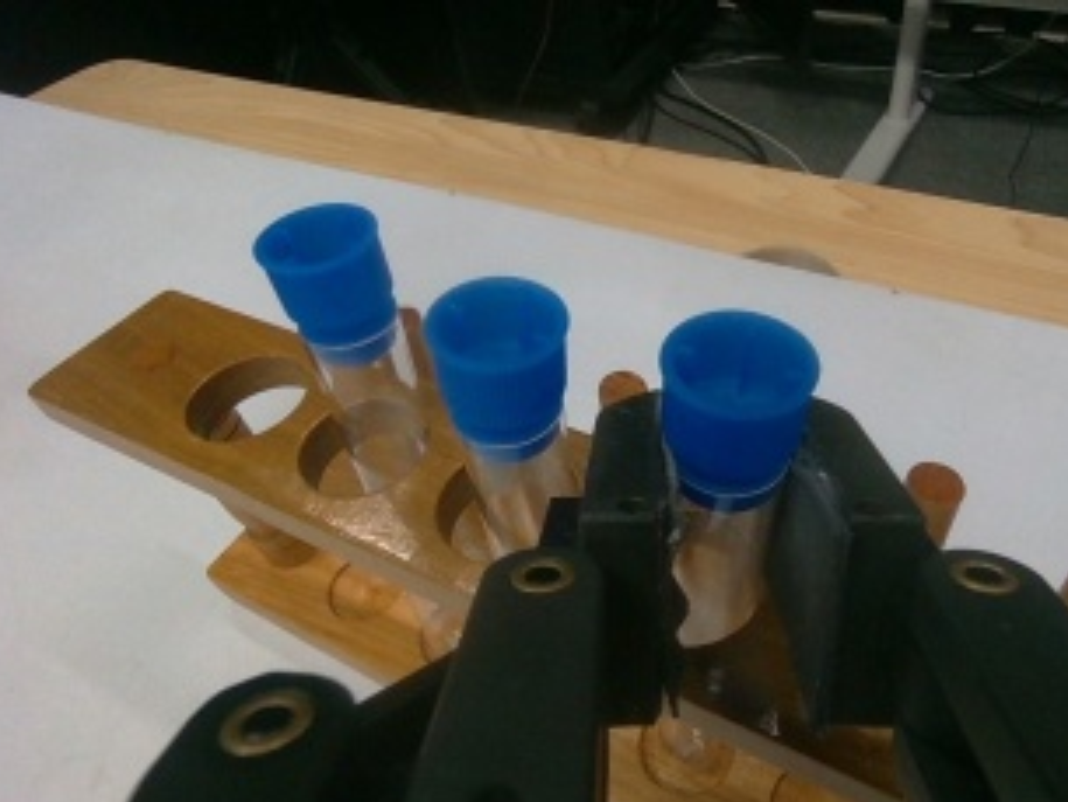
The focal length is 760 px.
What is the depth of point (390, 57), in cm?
144.1
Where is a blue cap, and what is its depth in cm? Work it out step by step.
Position in the image: (740, 362)
Edges: (740, 313), (740, 506)
Span in the image = 506 - 313 = 193 px
Physical span ≈ 1.9 cm
Depth = focal length * physical span / span in the image = 760 * 1.9 / 193 = 7.5 cm
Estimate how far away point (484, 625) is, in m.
0.06
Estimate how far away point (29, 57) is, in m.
1.07
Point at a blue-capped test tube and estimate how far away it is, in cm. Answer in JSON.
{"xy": [316, 253], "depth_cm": 10.4}
